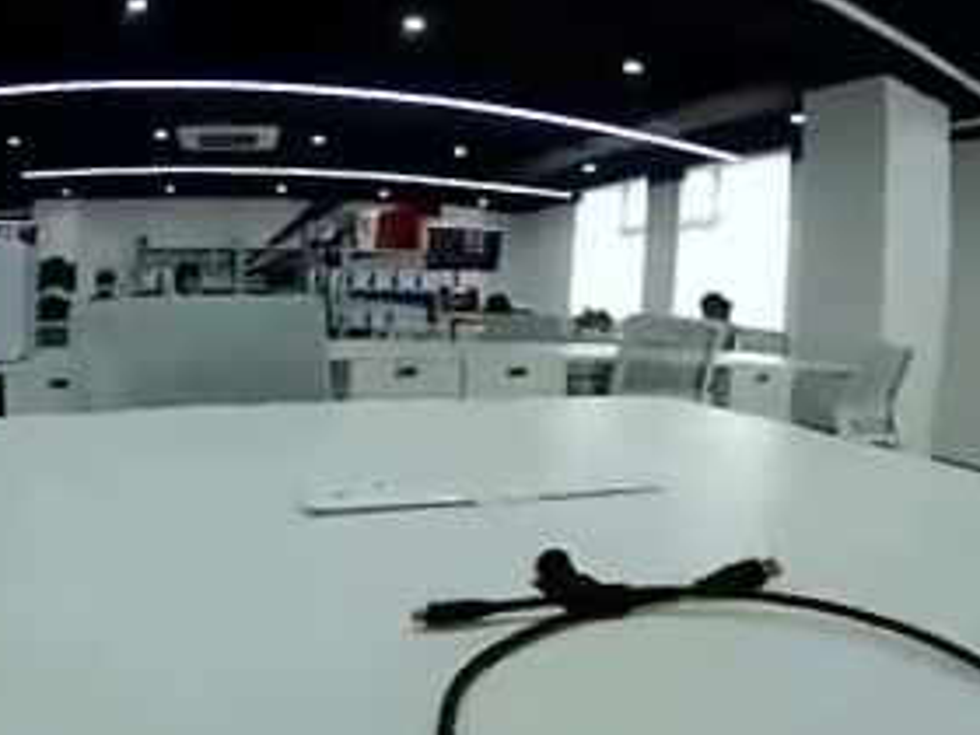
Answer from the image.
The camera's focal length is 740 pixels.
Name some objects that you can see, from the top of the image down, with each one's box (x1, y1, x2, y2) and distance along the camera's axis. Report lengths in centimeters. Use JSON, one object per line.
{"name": "white pillar", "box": [788, 77, 952, 452], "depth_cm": 400.7}
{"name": "white pillar", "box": [640, 175, 682, 315], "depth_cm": 620.1}
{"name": "computer monitor", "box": [427, 224, 500, 273], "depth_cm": 538.6}
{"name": "office chair", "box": [70, 294, 332, 413], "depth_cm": 101.9}
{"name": "office chair", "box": [480, 312, 567, 343], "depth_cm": 443.8}
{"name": "office chair", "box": [609, 315, 724, 399], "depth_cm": 284.2}
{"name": "office chair", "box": [833, 343, 914, 448], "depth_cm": 360.6}

